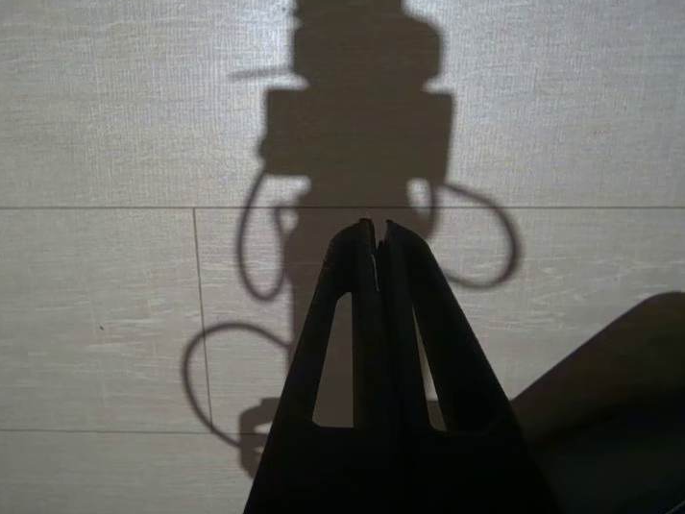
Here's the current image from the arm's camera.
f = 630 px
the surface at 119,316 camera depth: 0.48 metres
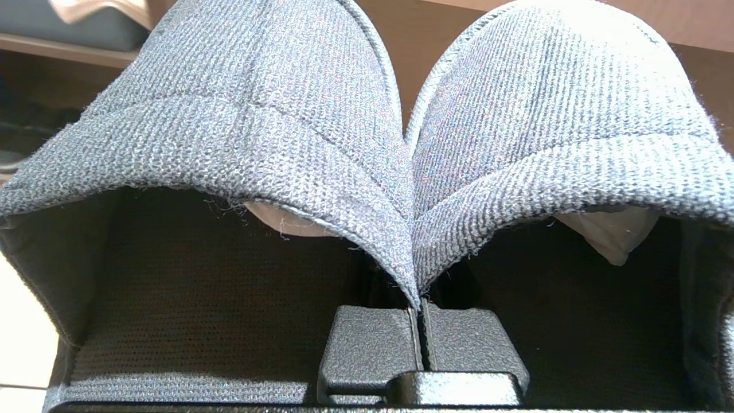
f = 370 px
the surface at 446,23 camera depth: 0.63 metres
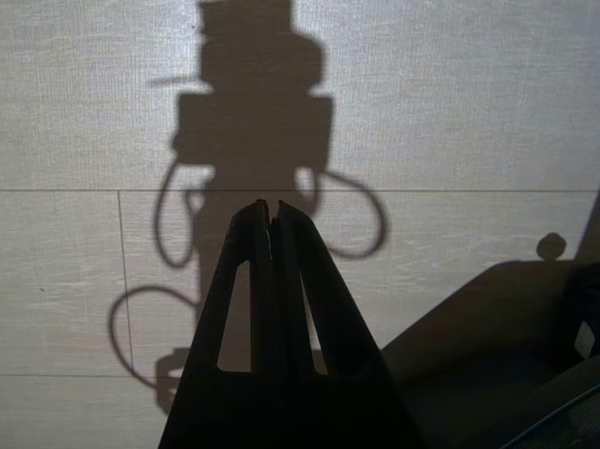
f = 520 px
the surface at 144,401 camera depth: 0.50 metres
